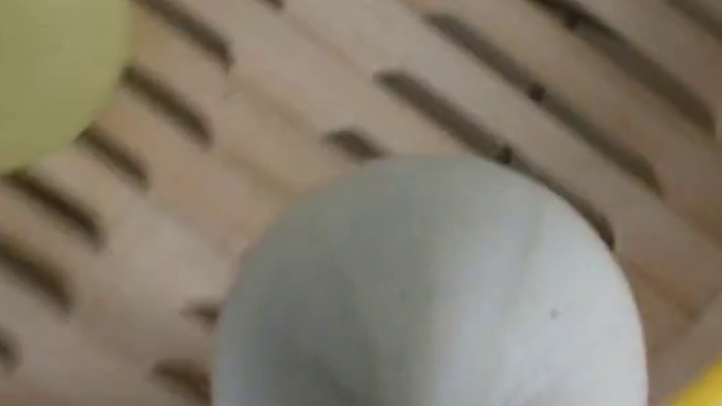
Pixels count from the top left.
By my estimate, the point at (652,153) is 217 millimetres from the camera.
In this image, the depth of the point at (459,47) is roughly 218 millimetres.
The camera depth at the point at (695,51) is 215 millimetres.
The camera sees the point at (692,262) at a depth of 215 millimetres.
The distance between the lens and the point at (109,39) is 214 millimetres.
Relative to the camera, the point at (593,111) sits at a depth of 218 millimetres.
From the viewpoint of this photo, the point at (417,14) is 218 millimetres away.
